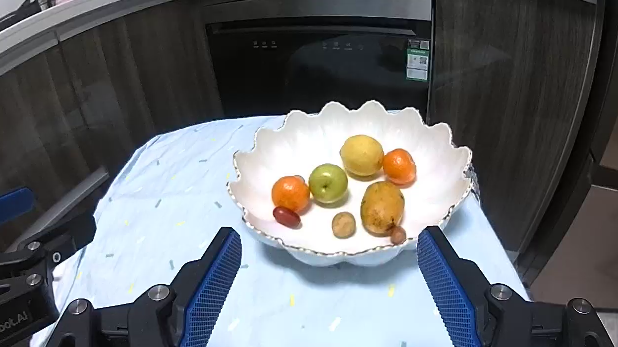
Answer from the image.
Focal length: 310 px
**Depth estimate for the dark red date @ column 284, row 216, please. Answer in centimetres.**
33.4 cm.

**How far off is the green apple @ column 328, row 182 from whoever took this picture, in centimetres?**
35.2 cm.

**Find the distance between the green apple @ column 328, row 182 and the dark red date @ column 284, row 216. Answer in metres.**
0.064 m.

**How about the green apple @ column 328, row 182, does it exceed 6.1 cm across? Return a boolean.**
False

